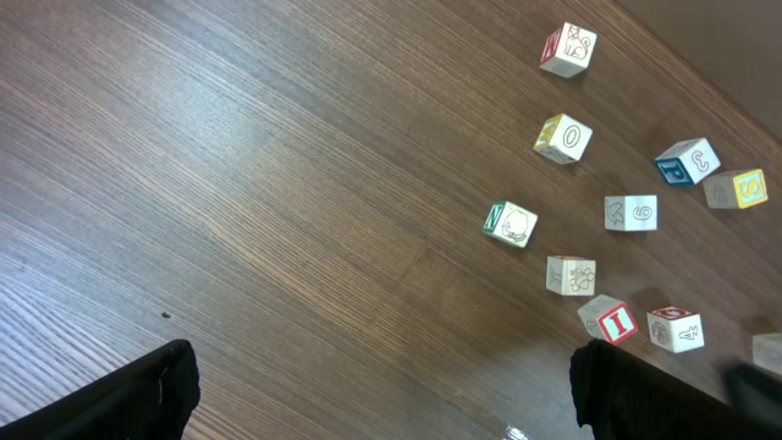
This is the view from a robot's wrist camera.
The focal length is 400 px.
Distance the end effector must still advance to draw even with the loose cubes at (571, 274)?
21.1 centimeters.

Which direction and how far sideways to align the fingertips with the loose cubes at (571, 274)?
Right: 15.2 centimeters.

